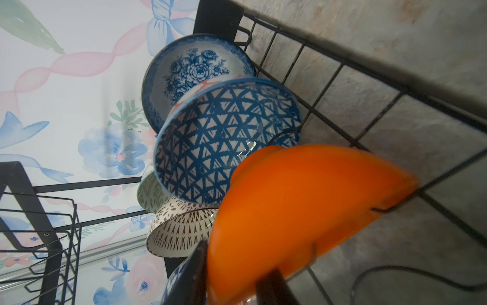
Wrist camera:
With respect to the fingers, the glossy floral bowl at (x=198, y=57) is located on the left.
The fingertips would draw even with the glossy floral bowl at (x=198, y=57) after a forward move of 147mm.
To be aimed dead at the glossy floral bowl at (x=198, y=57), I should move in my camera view up.
